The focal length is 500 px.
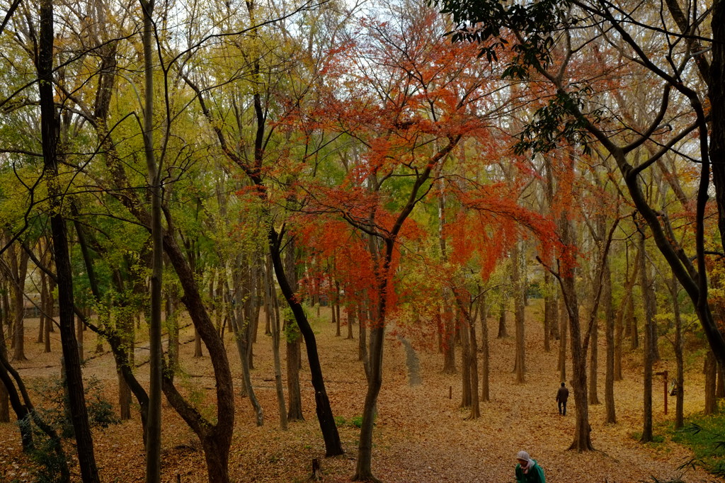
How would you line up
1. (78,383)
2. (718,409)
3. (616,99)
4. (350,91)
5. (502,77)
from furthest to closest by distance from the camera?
(718,409), (616,99), (350,91), (78,383), (502,77)

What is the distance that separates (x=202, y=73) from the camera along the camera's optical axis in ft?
43.0

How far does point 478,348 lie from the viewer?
28016mm

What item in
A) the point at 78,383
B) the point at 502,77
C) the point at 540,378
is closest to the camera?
the point at 502,77

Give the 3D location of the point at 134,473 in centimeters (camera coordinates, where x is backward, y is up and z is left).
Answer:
(-1126, -527, 519)

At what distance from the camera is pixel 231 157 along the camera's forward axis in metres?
10.8

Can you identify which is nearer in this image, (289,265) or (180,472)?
(180,472)

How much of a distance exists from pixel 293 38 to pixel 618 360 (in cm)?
1995

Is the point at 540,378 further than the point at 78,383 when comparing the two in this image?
Yes

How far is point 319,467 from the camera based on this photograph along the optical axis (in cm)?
1016

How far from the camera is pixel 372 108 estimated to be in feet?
31.6

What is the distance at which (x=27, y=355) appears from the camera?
25281 millimetres

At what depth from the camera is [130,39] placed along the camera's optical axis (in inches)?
351

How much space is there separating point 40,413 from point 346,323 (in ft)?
61.5

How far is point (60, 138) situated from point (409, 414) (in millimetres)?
13466

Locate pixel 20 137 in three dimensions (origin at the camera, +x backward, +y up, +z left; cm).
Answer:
(-1109, 232, 764)

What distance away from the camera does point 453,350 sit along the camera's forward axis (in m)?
25.1

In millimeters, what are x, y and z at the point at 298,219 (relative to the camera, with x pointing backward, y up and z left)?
(-10102, 454, 1306)

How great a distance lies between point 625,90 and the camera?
1210 cm

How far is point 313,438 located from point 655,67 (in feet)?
38.8

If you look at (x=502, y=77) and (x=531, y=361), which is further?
(x=531, y=361)

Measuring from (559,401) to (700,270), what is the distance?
14.1 m

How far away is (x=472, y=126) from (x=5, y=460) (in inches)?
503
